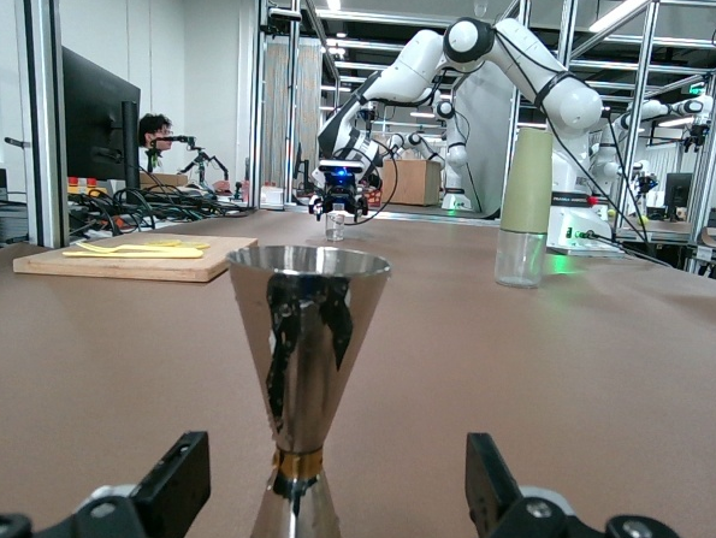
(1) Let me know the depth of the spot at [607, 255].
Solution: About 113.1 cm from the camera.
(2) At what distance from the camera does the spot at [414, 382] appear?
Solution: 33.4 cm.
(3) Which is closer: the spot at [415, 454], the spot at [6, 343]?
Solution: That's the spot at [415, 454].
(4) What is the true 3D distance from the spot at [607, 255] to the spot at [431, 281]?
Solution: 66.3 cm or so.
(5) Please compute the straight-line distance between the spot at [414, 382] and the spot at [388, 506].
Solution: I get 13.5 cm.
